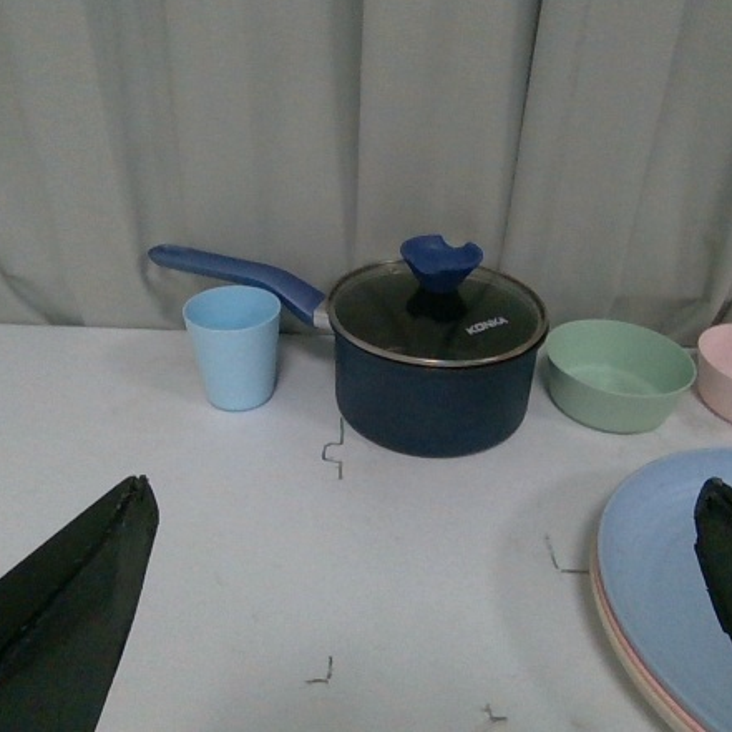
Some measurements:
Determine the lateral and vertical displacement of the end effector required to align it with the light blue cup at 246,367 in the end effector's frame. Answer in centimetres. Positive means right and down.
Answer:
(-9.1, 20.9)
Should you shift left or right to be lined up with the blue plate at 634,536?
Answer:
right
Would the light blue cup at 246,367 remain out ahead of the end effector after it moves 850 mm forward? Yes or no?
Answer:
no
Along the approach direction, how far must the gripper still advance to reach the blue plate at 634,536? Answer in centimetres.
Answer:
21.7
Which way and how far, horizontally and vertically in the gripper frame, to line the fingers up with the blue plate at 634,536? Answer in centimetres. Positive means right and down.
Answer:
(16.8, 23.9)
